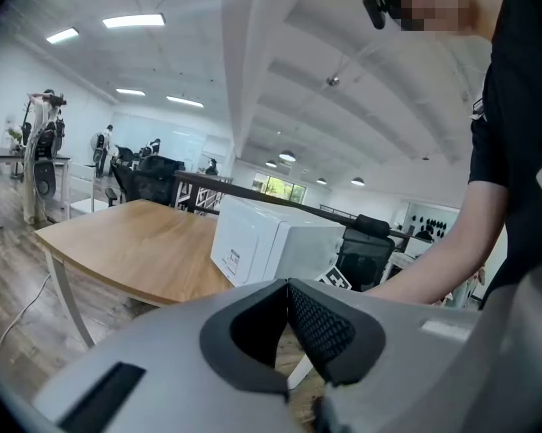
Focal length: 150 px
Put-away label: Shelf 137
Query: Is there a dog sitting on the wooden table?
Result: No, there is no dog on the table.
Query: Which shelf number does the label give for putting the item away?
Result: The label says it goes on shelf 137.
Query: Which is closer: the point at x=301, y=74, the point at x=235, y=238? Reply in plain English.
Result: Measured from the camera, the closer of the point at x=301, y=74 and the point at x=235, y=238 is the point at x=235, y=238.
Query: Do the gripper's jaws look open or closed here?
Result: The gripper's jaws look closed, or very nearly so.
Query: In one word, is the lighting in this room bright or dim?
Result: Bright
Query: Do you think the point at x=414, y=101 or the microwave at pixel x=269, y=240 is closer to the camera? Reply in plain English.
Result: In this photo, of the point at x=414, y=101 and the microwave at pixel x=269, y=240, the one closer to the camera is the microwave at pixel x=269, y=240.
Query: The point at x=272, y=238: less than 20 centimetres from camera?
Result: no
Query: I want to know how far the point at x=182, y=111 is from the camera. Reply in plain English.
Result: Along the camera's viewing axis, the point at x=182, y=111 is 430.1 centimetres out.
